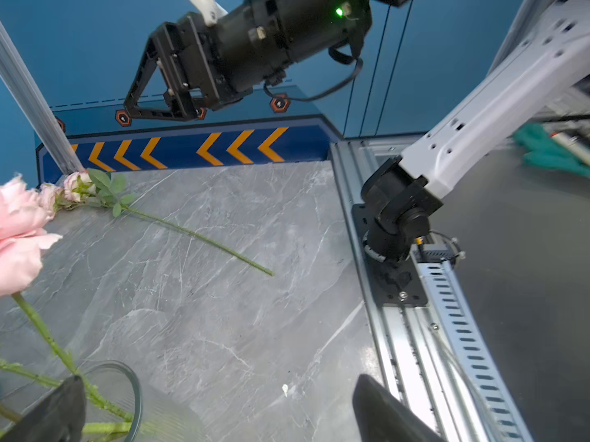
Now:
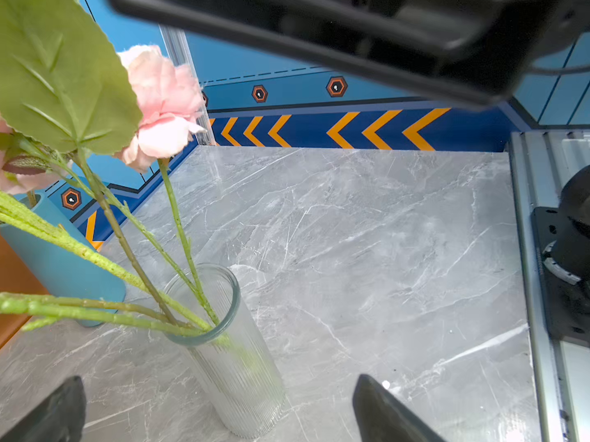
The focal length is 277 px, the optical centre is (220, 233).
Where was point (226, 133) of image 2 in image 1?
[95, 158]
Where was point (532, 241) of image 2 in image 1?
[356, 233]
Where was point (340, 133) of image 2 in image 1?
[208, 151]
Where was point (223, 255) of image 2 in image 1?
[116, 304]
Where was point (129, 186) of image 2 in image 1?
out of view
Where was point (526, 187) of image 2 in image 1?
[345, 189]
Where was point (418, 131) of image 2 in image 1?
[270, 146]
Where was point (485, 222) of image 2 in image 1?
[326, 222]
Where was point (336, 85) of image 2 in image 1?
[197, 109]
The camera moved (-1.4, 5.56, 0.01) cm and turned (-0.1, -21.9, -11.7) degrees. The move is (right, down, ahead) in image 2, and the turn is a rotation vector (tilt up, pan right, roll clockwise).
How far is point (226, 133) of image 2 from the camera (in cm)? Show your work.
Same point in image 1: (95, 158)
Lens distortion: small, but non-square pixels can throw off triangulation
Depth by eye ≈ 88.3 cm
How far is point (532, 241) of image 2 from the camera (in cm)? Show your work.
Same point in image 1: (356, 233)
Lens distortion: small
Without the rotation = (356, 233) rotated by (0.1, 21.9, 11.7) degrees = (523, 283)
Disparity in y = 283 - 241 = 42 px
Pixels from centre = 283 - 233 = 50 px
Depth = (focal length × move down - pixels from centre × move ahead) / disparity = (277 × 5.56 - 50 × 0.01) / 42 = (1540.12 - 0.5) / 42 = 1539.62 / 42 = 36.7 cm
